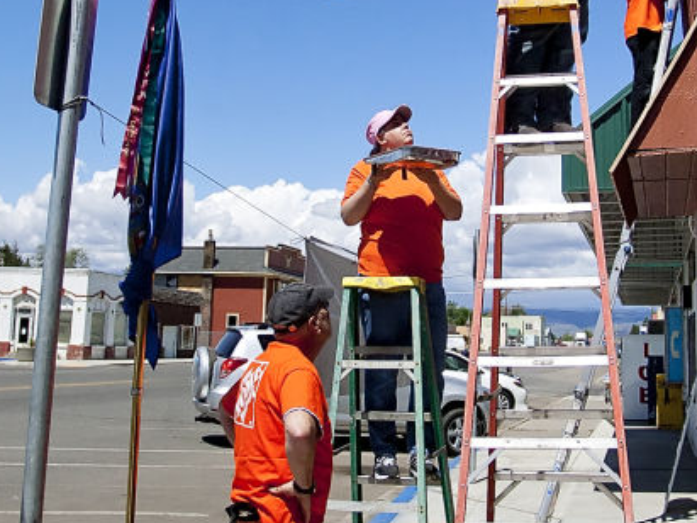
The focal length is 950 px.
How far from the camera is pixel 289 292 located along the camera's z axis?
3.81 m

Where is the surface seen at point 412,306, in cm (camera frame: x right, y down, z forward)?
(30, 20, 433)

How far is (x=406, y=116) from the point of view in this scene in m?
4.73

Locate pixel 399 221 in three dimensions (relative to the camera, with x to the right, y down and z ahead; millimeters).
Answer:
(250, -198, 4595)

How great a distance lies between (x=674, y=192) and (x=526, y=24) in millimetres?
1482

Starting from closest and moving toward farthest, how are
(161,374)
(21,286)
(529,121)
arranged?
(529,121) → (161,374) → (21,286)

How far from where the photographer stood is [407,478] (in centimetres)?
501

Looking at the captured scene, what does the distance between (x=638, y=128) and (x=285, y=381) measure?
177 cm

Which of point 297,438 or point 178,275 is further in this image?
point 178,275

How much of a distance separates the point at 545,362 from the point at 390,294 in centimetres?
127

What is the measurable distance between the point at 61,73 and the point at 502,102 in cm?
177

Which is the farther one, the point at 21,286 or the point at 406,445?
the point at 21,286

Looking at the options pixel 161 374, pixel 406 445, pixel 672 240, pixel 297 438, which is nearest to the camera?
pixel 297 438

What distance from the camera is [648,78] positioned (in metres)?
7.01

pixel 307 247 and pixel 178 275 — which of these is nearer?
pixel 307 247

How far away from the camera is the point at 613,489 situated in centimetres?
464

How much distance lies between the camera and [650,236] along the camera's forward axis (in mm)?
9537

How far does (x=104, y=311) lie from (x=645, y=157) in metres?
55.5

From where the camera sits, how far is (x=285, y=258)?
64039 millimetres

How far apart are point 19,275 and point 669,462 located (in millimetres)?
47778

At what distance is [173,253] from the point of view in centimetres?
451

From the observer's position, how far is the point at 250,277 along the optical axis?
62156 mm

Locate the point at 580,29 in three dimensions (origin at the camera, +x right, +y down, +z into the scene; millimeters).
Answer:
(1005, -1001, 4004)
